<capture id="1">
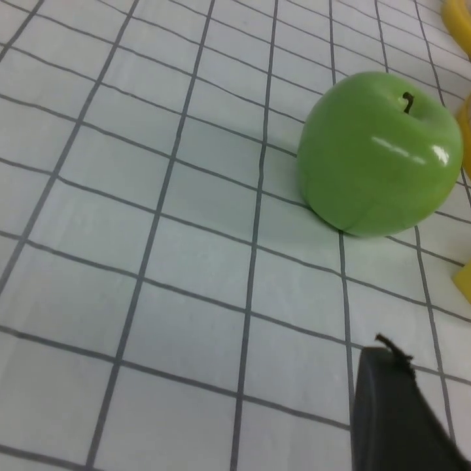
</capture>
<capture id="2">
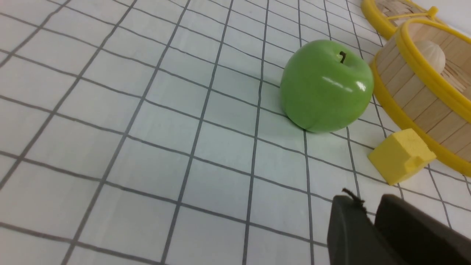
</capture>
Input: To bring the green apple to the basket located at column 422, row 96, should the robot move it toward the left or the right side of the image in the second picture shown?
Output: right
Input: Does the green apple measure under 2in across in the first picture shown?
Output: No
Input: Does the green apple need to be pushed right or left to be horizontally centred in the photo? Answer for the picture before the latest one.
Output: left
